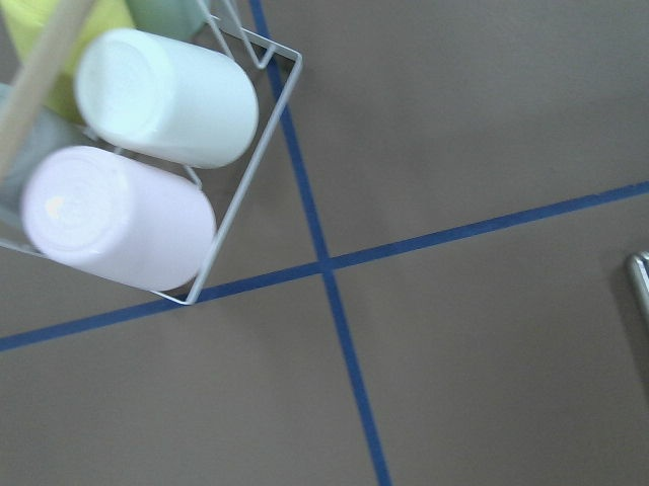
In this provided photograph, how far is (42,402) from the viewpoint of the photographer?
0.358 m

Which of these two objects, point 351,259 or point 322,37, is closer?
point 351,259

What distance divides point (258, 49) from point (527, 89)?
23.2 centimetres

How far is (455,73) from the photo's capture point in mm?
403

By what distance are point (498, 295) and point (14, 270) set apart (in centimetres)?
38.4

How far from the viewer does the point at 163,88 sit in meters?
0.230

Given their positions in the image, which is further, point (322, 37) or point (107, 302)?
point (322, 37)

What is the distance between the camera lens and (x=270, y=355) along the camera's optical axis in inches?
14.37

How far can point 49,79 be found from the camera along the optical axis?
21.9 centimetres

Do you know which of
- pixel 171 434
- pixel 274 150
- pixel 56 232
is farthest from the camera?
pixel 274 150

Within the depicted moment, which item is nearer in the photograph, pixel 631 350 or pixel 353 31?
pixel 631 350

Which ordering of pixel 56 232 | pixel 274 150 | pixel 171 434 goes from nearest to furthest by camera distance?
1. pixel 56 232
2. pixel 171 434
3. pixel 274 150

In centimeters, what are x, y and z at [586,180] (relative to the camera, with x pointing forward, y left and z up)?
(39.0, -21.6, 5.4)

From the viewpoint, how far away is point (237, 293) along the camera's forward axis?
0.372 meters

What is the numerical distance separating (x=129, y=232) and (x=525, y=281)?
11.72 inches

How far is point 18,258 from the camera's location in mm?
373

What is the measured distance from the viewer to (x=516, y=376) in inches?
14.36

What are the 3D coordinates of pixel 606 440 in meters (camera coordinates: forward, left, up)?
(0.358, -0.215, -0.149)

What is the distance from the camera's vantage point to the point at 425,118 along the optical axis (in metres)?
0.397

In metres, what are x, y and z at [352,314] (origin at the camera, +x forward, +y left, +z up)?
(0.371, -0.022, -0.054)

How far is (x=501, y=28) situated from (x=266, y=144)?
0.750 feet

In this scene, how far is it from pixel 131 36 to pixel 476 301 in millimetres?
296

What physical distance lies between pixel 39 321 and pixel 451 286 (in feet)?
1.065
